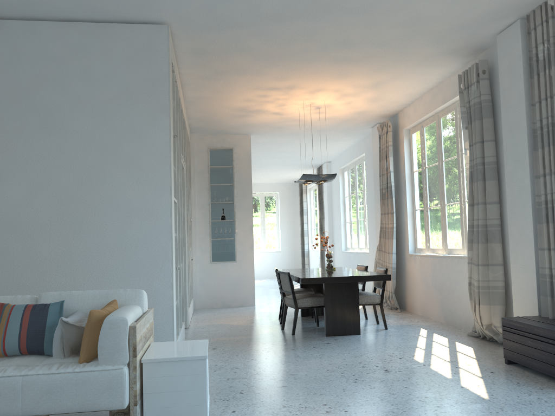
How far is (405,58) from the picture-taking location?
18.2 feet

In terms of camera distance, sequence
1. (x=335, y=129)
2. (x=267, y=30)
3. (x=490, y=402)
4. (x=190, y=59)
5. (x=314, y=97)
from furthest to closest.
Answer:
(x=335, y=129), (x=314, y=97), (x=190, y=59), (x=267, y=30), (x=490, y=402)

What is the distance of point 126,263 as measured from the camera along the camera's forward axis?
14.1ft

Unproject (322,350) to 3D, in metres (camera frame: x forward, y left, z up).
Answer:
(5.09, -0.48, -1.44)

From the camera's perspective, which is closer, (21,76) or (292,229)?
(21,76)

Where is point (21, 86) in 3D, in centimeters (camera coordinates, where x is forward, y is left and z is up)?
(427, 227, 113)

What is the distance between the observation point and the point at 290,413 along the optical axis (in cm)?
321

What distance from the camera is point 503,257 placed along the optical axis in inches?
202

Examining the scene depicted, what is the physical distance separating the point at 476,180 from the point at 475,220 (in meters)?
0.44

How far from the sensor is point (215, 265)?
351 inches

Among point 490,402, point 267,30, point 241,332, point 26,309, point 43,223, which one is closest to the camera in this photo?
point 26,309

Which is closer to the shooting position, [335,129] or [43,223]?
[43,223]

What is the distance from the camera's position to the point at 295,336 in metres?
5.91

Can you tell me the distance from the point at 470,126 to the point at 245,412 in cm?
397

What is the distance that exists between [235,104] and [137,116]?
2933 mm

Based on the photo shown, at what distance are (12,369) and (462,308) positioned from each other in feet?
16.7

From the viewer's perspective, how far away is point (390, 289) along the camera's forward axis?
784 centimetres

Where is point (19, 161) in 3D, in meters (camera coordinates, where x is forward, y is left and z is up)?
(4.22, 2.26, 0.47)

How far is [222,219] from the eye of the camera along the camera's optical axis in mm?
8980

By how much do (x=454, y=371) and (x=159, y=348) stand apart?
2.55 m

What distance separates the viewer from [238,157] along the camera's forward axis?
29.8ft

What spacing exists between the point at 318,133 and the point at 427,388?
6257mm

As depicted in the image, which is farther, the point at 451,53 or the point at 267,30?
the point at 451,53
